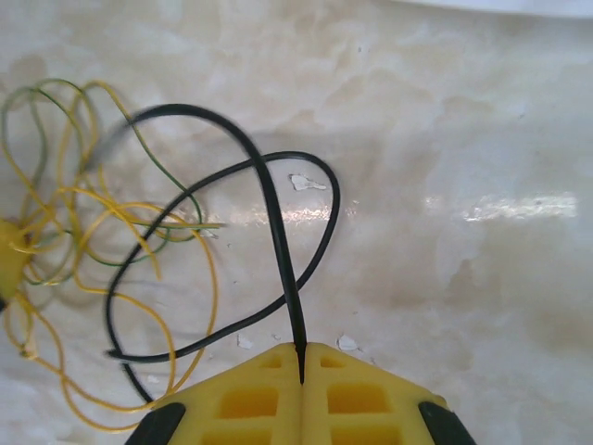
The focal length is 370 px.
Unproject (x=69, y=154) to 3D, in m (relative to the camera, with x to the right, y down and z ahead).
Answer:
(-0.116, -0.037, 0.185)

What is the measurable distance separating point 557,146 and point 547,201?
2.1 centimetres

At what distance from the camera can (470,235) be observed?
0.143 meters

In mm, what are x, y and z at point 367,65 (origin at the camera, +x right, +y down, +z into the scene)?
(29, -66, 148)

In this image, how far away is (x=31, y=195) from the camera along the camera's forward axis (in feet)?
0.629

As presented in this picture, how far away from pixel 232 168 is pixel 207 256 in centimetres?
4.3

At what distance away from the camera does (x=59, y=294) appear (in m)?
0.191

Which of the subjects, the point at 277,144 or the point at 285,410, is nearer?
the point at 285,410

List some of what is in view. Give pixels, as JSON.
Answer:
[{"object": "black cable", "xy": [278, 241]}]

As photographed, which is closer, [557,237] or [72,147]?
[557,237]

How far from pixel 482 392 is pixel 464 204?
7.6 cm

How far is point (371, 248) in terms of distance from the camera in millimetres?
152

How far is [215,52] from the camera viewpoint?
0.535 ft

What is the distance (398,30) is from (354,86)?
0.027m

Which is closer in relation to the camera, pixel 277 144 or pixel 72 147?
pixel 277 144

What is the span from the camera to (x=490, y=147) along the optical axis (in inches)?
5.49

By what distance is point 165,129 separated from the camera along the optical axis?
6.74 inches

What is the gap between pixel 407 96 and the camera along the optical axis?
0.145 m
